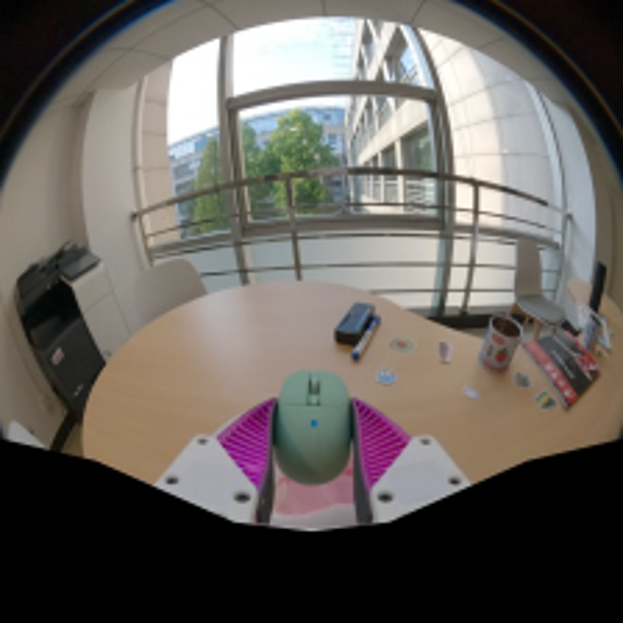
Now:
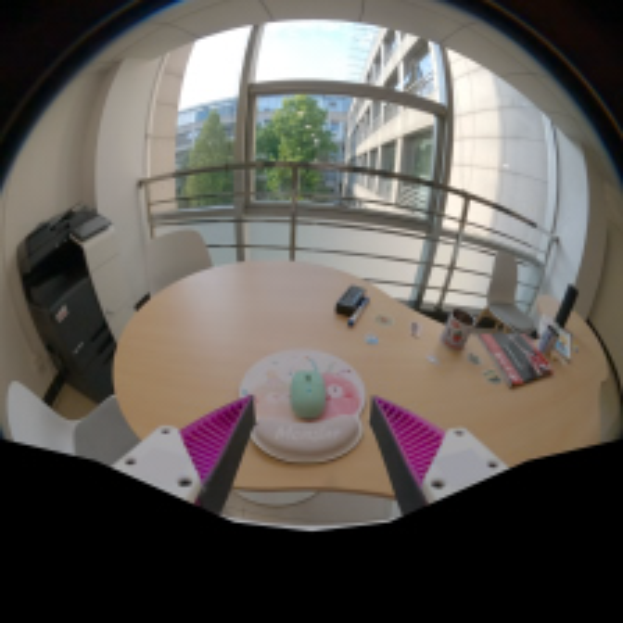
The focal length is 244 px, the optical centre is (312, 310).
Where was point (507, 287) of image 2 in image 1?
[532, 277]
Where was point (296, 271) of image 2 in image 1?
[290, 292]
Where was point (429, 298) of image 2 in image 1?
[453, 303]
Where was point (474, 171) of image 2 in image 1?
[476, 159]
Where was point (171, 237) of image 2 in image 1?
[159, 269]
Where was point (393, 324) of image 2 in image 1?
[415, 347]
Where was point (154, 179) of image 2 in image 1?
[147, 210]
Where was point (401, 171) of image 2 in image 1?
[404, 168]
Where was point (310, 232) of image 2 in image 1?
[314, 247]
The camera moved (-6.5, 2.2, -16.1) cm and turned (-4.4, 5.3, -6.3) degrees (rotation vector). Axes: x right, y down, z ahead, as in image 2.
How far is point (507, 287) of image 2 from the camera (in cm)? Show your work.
Same point in image 1: (532, 277)
Lens distortion: too large to triangulate
Estimated depth ≈ 136.0 cm
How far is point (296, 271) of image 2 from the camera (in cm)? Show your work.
Same point in image 1: (290, 292)
Lens distortion: small
Without the rotation = (290, 292) rotated by (4.4, -5.3, 6.3) degrees = (270, 269)
Shift in x = 270 − 296 = -26 px
Pixels from centre = 270 − 312 = -42 px
Depth = (focal length × move right − pixels from centre × move ahead) / shift = (244 × (-6.5) − (-42) × (-16.1)) / (-26) = (-1586 − 676.2) / (-26) = -2262.2 / (-26) = 87.0 cm
